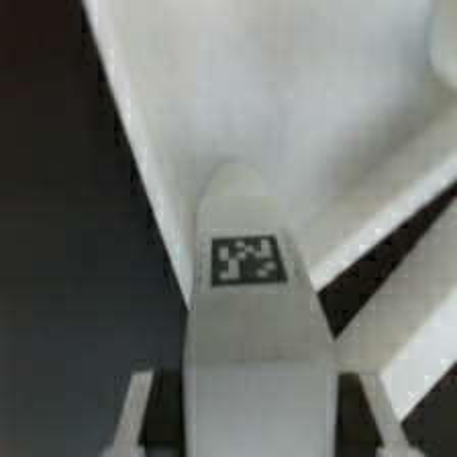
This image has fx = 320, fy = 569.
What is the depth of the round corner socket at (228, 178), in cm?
15.0
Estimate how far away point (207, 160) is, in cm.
15.2
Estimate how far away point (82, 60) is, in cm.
14.1
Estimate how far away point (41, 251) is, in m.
0.16
